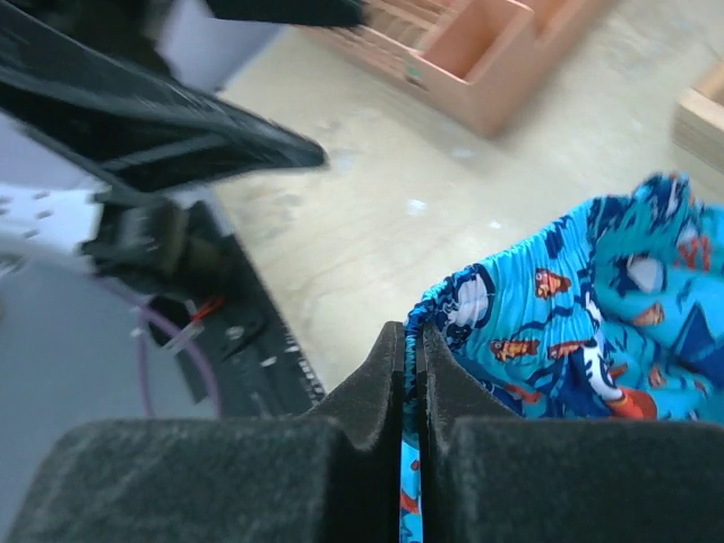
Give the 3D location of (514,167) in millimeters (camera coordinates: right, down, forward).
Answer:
(144, -98, 454)

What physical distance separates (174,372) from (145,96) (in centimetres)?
45.3

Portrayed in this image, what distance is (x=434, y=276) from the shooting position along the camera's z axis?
1.501 feet

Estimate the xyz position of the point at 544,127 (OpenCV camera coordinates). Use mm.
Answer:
(174, -137, 452)

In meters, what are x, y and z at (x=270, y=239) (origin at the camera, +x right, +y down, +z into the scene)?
(-0.099, -0.036, 0.562)

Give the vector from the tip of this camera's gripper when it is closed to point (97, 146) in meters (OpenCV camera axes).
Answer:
(-0.105, -0.061, 0.031)

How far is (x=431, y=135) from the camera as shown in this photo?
0.506m

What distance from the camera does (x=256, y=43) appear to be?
2.315 ft

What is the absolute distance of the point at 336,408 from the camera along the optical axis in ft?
0.269

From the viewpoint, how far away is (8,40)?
14.0cm

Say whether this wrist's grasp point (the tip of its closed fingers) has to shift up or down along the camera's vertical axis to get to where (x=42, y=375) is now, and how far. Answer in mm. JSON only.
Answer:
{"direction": "down", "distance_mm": 112}

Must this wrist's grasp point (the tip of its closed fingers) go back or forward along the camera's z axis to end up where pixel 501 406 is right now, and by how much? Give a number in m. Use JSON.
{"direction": "back", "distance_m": 0.070}

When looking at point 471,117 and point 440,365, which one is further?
point 471,117

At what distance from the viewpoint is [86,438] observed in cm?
3.6

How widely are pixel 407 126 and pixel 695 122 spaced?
0.272 meters

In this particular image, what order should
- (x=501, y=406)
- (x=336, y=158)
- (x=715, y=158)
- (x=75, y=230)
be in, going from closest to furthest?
(x=501, y=406), (x=715, y=158), (x=75, y=230), (x=336, y=158)

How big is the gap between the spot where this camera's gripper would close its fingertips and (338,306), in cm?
35.0

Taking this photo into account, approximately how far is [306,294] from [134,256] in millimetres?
161

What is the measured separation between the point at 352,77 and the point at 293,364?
0.334 metres

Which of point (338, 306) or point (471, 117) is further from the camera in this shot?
point (338, 306)

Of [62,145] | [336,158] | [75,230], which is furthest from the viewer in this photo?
[336,158]

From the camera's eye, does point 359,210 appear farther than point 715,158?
Yes

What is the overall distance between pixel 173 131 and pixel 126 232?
0.308m

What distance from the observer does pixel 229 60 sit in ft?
2.329

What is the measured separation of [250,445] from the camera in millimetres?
34

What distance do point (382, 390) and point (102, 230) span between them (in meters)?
0.420

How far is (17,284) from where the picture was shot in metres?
0.738
